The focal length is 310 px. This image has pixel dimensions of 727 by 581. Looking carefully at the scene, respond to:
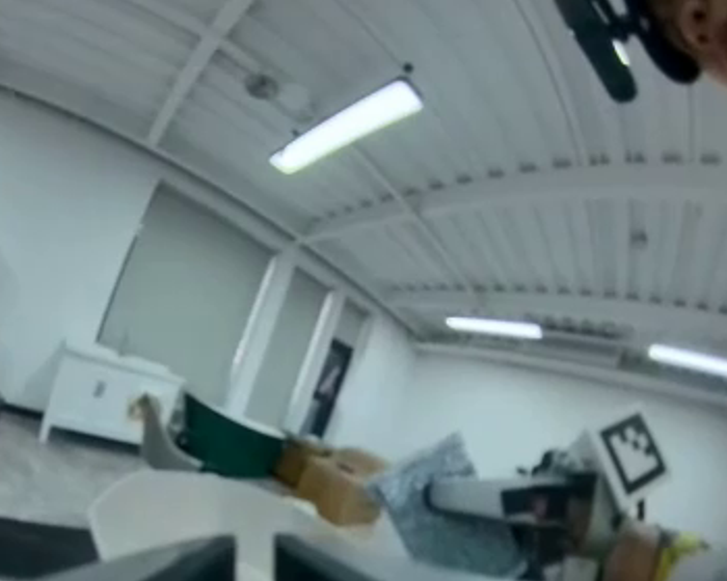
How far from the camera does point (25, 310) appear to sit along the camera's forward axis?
5.101 feet

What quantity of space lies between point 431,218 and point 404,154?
72.0 centimetres

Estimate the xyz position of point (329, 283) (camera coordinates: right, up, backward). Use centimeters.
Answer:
(-43.1, 10.0, -415.5)

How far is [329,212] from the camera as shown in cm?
345.0

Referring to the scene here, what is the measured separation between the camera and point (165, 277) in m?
2.626

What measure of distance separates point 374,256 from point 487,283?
1310 millimetres

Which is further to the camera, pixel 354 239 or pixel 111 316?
pixel 354 239

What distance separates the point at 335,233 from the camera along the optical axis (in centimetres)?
338.9

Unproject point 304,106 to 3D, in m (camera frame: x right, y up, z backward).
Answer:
(-0.309, 1.210, -2.012)

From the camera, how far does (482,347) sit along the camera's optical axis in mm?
4535

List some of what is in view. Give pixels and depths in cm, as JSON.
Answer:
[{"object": "pan", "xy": [208, 517], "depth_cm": 29.2}]

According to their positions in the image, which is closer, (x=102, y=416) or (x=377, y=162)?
(x=102, y=416)

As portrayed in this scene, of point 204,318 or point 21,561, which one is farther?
point 204,318

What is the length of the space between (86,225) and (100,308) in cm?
75.3

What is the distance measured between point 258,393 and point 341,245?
202.1 centimetres

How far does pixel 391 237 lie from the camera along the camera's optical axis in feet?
11.359

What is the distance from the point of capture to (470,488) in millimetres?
205

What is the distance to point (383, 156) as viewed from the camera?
8.178 feet
